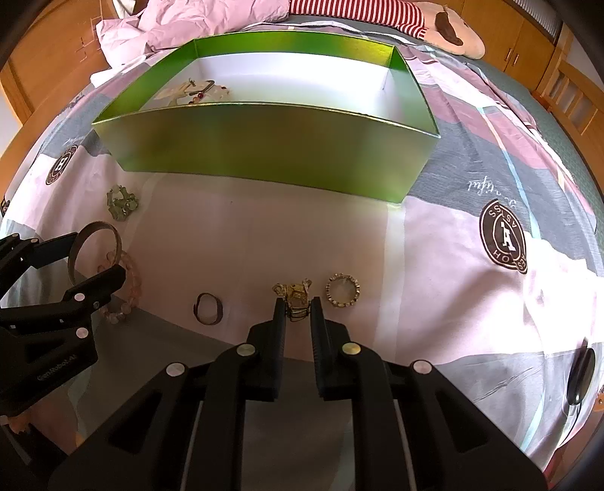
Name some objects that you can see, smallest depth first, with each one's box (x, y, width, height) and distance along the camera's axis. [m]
1. green box: [93, 30, 347, 172], 0.132 m
2. pink bead bracelet: [97, 250, 45, 74], 0.141 m

